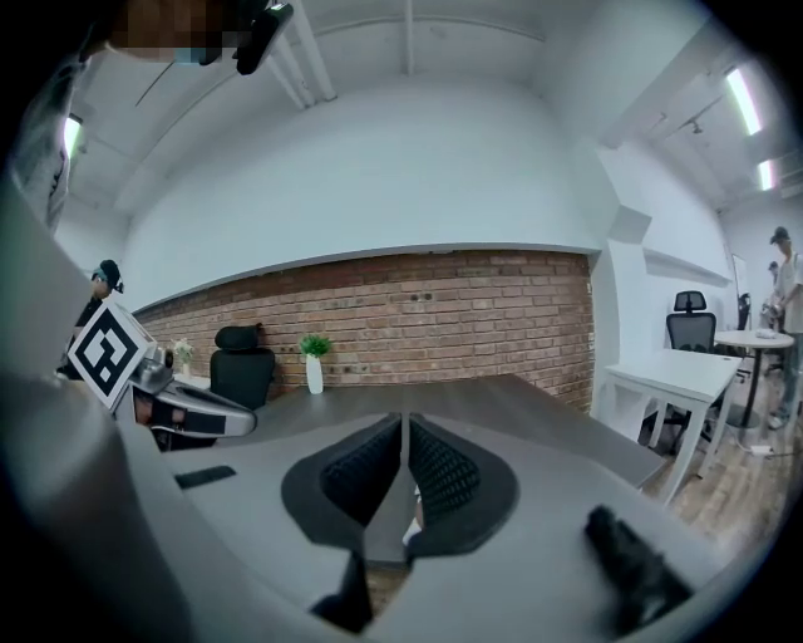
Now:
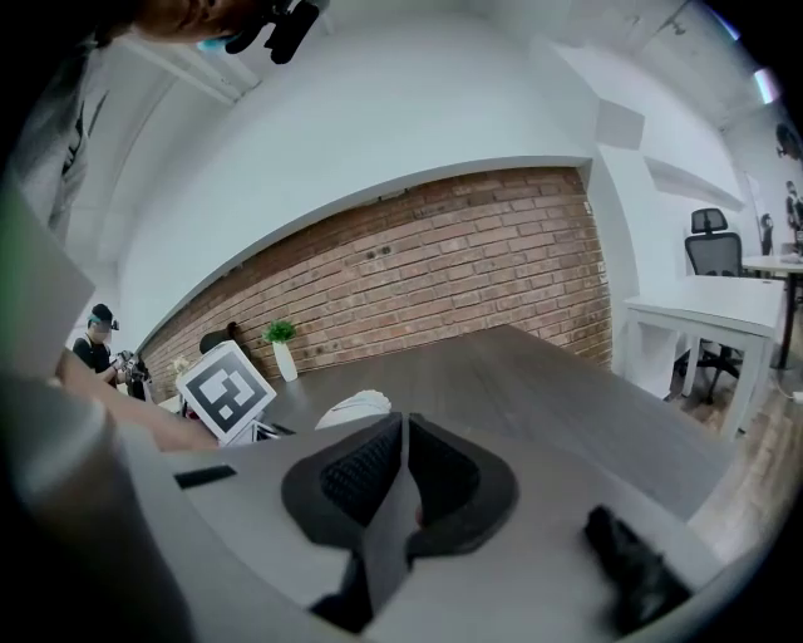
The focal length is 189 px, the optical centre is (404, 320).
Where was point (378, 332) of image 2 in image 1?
[407, 363]
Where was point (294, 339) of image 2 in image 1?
[325, 355]
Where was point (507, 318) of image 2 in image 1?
[513, 369]
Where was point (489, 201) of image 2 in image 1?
[516, 274]
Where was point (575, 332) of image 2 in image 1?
[563, 386]
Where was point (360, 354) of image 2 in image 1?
[386, 380]
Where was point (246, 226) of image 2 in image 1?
[303, 239]
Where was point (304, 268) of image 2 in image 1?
[349, 292]
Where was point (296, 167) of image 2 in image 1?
[366, 202]
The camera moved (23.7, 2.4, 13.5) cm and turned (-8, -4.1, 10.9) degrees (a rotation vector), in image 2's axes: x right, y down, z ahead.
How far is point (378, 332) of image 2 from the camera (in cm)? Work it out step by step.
In image 1: (407, 363)
Lens distortion: small
With the camera's turn undone = (407, 363) rotated by (8, 4.1, -10.9) degrees = (426, 334)
Parallax in x = 426 − 378 = 48 px
Pixels from centre = 426 − 404 = 22 px
Depth = (focal length × move right − pixels from centre × move ahead) ÷ parallax = (189 × 23.7 − 22 × 13.5) ÷ 48 = (4479.3 − 297) ÷ 48 = 4182.3 ÷ 48 = 87.1 cm
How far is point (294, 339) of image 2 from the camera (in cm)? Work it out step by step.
In image 1: (325, 355)
Lens distortion: too large to triangulate
Depth by eye ≈ 93.2 cm
